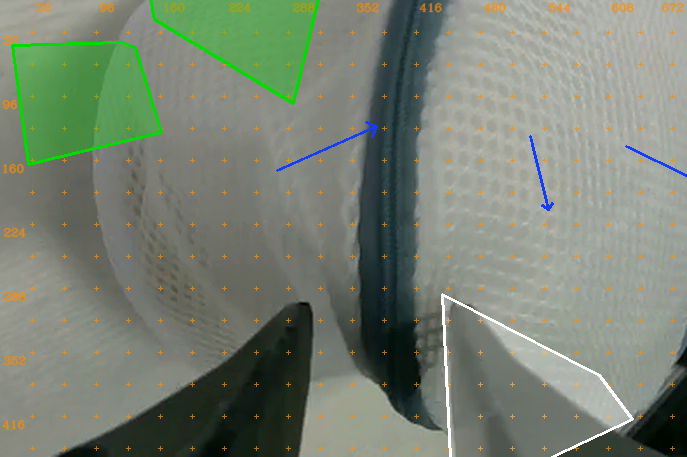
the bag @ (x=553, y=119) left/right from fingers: 4.0 centimeters right
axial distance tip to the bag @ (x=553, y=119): 3.5 centimeters
